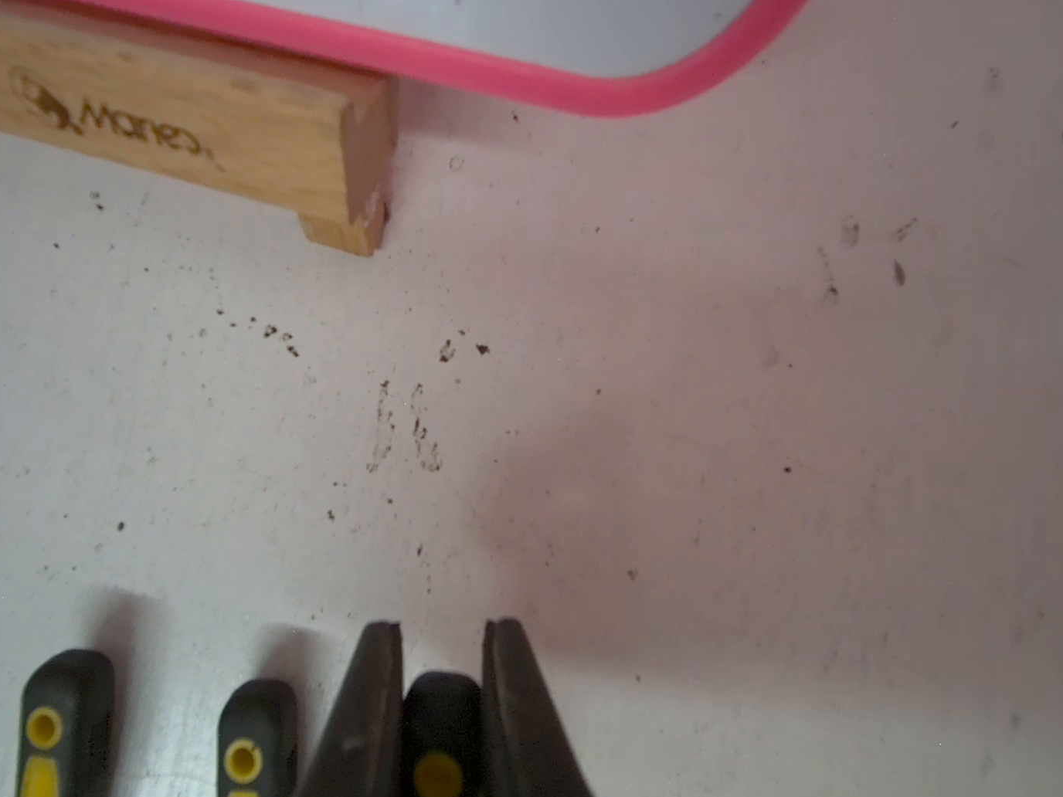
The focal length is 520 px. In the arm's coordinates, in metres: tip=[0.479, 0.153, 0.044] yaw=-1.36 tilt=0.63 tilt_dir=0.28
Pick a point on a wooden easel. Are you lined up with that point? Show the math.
Wooden easel: at (137, 111)
Going straight down, the gripper lands at: (457, 652)
Gap right in the image: about -0.058 m
Gap up in the image: about 0.091 m
Image right, in the arm's axes = (cos(yaw), sin(yaw)) = (cos(-1.36), sin(-1.36)) = (0.209, -0.978)
Image up, in the arm's axes = (-sin(yaw), cos(yaw)) = (0.978, 0.209)
Move = gap right * image right + gap up * image up = -0.058 * (0.209, -0.978) + 0.091 * (0.978, 0.209) = (0.077, 0.076) m
Goal = tip + move = (0.479, 0.153) + (0.077, 0.076) = (0.556, 0.229) m
Distance to move = sqrt(0.077^2 + 0.076^2) = 0.108 m
Lined up (within 0.02 m)? 0.108 >= 0.02, so no
